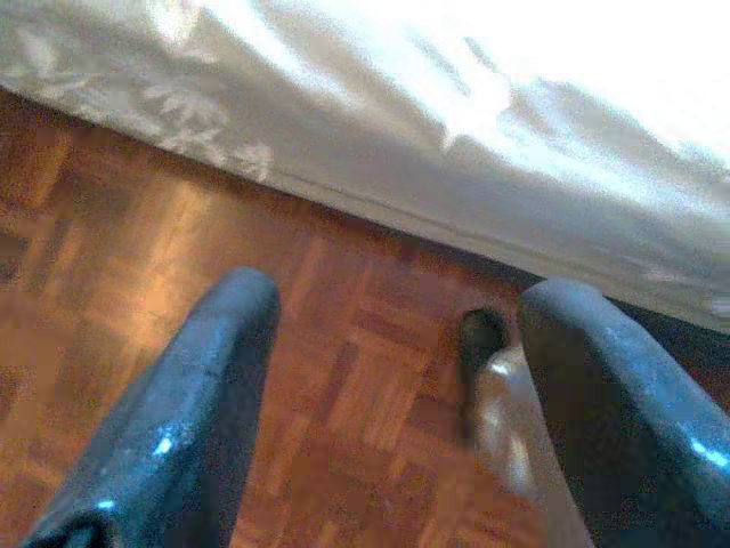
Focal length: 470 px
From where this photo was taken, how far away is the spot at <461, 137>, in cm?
Estimated at 27 centimetres.

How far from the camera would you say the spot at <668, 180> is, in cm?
That's 25 centimetres.

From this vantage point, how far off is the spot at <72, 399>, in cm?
It's about 73 centimetres away.

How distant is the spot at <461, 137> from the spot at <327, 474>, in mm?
The distance is about 583 millimetres.

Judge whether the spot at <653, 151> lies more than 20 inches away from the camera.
No.

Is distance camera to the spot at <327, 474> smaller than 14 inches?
No.

